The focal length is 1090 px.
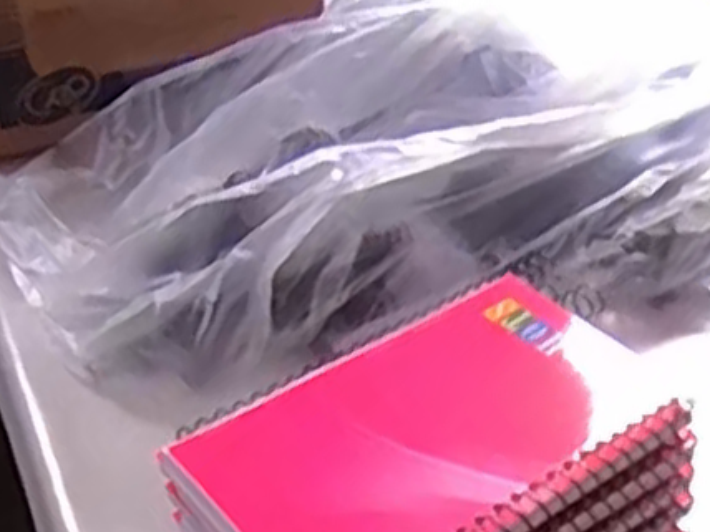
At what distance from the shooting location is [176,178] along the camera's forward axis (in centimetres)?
66.0

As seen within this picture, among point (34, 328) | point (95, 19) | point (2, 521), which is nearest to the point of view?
point (34, 328)

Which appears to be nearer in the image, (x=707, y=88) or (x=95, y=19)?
(x=707, y=88)

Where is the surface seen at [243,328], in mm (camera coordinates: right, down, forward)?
(-57, 32, 560)

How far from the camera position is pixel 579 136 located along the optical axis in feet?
2.038

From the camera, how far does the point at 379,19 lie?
62.7cm

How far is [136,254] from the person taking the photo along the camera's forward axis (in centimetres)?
58.0

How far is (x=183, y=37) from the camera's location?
81.2 centimetres

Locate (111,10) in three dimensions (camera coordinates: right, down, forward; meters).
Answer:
(-0.173, -0.182, 0.769)

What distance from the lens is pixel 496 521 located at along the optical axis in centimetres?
28.4

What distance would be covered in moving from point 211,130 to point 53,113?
193 millimetres

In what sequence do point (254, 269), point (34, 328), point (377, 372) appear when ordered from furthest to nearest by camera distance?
point (34, 328)
point (254, 269)
point (377, 372)

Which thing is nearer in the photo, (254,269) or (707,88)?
(254,269)

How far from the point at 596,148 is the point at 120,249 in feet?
0.912

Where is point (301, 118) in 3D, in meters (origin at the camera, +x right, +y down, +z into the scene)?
(-0.032, -0.089, 0.650)

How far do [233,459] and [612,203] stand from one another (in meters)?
0.370

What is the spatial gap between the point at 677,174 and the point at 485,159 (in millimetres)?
118

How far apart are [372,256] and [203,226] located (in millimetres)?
94

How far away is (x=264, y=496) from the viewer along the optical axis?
0.309 m

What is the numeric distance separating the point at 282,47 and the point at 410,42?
0.275 feet

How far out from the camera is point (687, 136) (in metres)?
0.683

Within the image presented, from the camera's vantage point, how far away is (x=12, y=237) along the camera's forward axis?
24.19 inches

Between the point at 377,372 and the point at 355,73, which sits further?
the point at 355,73
